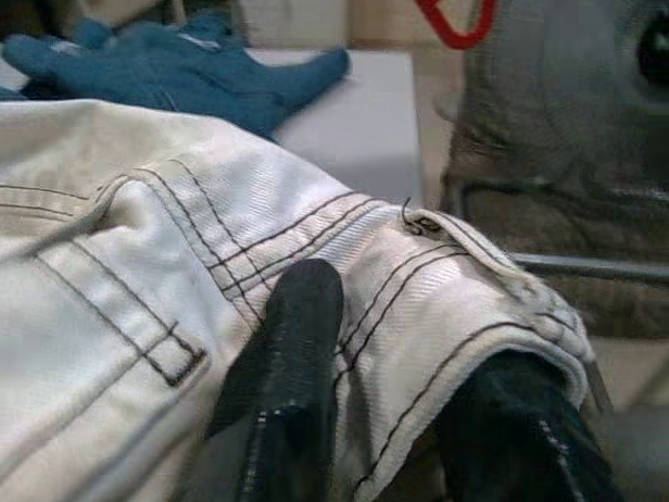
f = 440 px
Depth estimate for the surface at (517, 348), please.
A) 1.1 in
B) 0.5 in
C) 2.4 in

C)

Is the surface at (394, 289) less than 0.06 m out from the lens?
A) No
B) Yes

A)

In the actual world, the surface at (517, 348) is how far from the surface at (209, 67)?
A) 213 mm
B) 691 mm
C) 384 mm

C)

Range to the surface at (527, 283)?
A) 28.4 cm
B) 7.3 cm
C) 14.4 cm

B)

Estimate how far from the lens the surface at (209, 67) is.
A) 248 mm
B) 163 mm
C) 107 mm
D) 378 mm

D)

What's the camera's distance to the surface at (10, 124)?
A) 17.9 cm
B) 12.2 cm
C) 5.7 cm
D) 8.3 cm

B)

